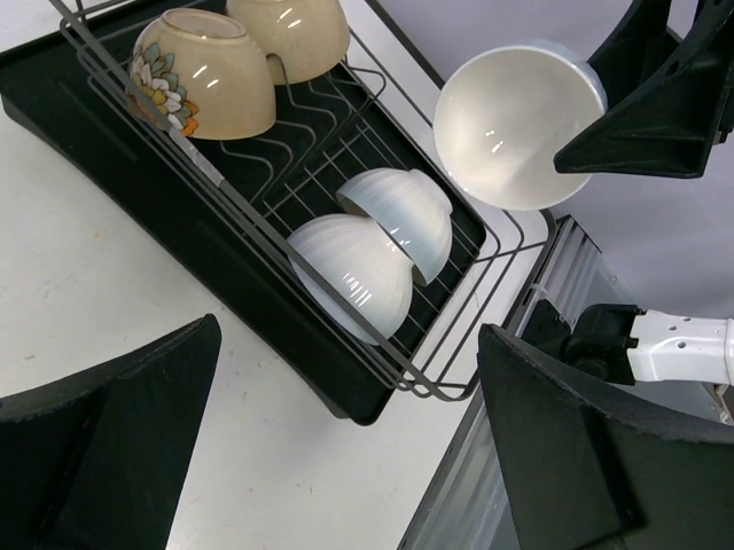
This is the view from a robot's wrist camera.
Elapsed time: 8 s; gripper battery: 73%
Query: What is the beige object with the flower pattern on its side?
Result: It is a bowl turned upside down.
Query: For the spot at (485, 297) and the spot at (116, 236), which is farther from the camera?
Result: spot at (485, 297)
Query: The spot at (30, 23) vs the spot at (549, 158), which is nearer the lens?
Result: spot at (549, 158)
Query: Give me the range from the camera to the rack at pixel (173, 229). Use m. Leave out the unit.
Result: 0.375
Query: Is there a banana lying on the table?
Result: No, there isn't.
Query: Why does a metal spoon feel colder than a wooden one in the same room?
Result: Metal conducts heat away from your hand faster than wood does.
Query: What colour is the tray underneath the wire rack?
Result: Black
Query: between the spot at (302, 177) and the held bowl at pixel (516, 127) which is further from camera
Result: spot at (302, 177)
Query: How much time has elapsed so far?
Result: 8 seconds have elapsed.
